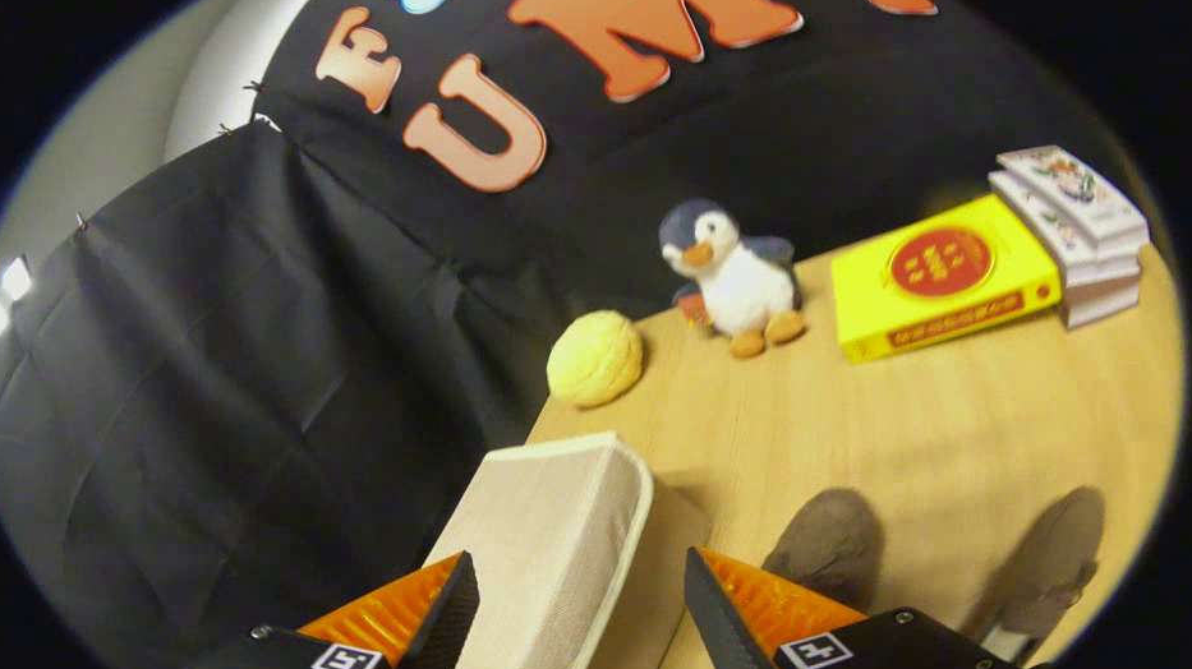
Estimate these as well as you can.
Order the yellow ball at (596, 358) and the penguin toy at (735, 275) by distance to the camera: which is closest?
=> penguin toy
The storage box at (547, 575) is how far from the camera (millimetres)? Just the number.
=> 254
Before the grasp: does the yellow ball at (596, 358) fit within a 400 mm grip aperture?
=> Yes.
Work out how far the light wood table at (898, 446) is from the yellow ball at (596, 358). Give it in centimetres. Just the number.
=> 43.3
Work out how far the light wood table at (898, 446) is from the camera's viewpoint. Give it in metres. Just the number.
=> 0.300
